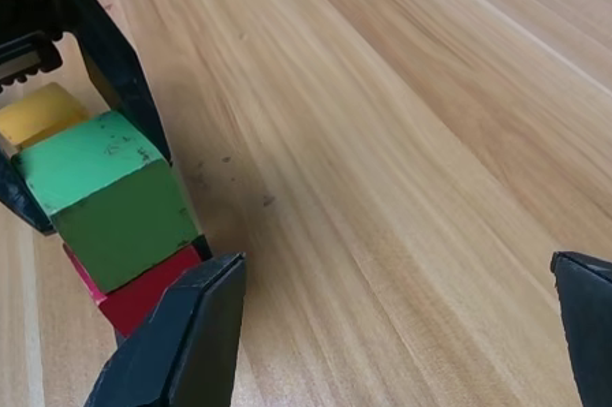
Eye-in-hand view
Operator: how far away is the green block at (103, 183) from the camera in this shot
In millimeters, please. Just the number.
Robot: 169
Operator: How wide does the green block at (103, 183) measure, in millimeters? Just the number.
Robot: 39
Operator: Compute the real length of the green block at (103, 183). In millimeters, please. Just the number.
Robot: 57
